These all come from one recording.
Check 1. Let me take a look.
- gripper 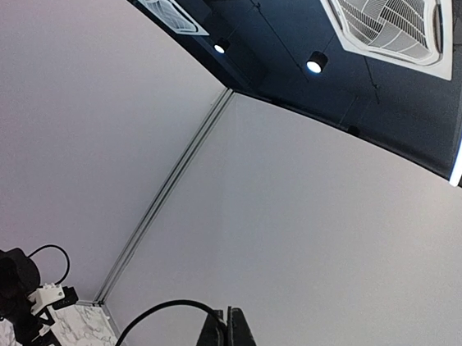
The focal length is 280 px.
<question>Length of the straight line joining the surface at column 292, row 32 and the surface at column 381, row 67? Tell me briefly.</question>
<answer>~1.33 m</answer>
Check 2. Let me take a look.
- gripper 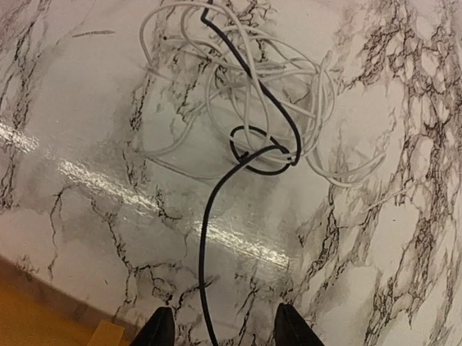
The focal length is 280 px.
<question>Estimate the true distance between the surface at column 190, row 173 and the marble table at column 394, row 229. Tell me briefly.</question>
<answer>Close to 0.15 m.</answer>
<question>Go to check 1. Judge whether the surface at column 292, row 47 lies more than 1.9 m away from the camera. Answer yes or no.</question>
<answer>yes</answer>
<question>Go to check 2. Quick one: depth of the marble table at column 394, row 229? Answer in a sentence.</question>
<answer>It's 0.18 m away.</answer>
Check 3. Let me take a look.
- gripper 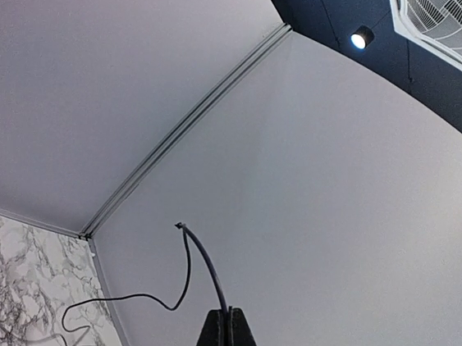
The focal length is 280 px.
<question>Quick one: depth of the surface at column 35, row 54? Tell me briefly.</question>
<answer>Somewhere near 0.48 m.</answer>
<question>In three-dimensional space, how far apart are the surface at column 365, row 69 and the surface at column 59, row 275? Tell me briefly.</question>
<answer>Roughly 0.96 m.</answer>
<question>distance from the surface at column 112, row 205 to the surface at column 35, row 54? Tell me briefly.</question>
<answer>0.54 m or so.</answer>
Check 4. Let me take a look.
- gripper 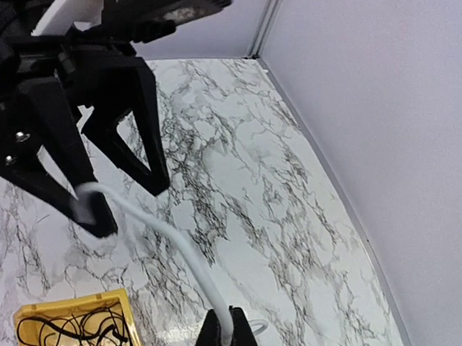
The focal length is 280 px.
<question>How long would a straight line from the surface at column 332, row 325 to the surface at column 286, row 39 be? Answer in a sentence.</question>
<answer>It comes to 0.71 m.</answer>
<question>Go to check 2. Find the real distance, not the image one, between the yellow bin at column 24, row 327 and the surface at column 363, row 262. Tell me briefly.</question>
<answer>Roughly 0.21 m.</answer>
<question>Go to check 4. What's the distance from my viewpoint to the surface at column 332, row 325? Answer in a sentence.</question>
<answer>I'd estimate 0.43 m.</answer>
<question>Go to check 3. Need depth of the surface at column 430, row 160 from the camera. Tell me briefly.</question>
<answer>Somewhere near 0.48 m.</answer>
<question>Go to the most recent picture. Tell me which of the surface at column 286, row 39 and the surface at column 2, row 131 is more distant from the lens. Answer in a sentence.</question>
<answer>The surface at column 286, row 39 sits farther back.</answer>
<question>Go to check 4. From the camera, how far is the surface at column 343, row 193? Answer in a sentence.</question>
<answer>I'd estimate 0.60 m.</answer>
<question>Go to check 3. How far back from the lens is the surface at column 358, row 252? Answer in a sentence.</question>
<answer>I'd estimate 0.49 m.</answer>
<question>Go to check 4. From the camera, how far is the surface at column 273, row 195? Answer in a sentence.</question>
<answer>The surface at column 273, row 195 sits about 0.55 m away.</answer>
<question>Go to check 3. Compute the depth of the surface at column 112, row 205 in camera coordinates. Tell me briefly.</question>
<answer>Looks like 0.87 m.</answer>
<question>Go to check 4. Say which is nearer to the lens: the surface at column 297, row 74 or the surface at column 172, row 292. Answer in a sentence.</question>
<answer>The surface at column 172, row 292 is the nearer one.</answer>
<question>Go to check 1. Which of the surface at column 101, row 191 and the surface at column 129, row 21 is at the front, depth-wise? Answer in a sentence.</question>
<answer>The surface at column 129, row 21 is closer.</answer>
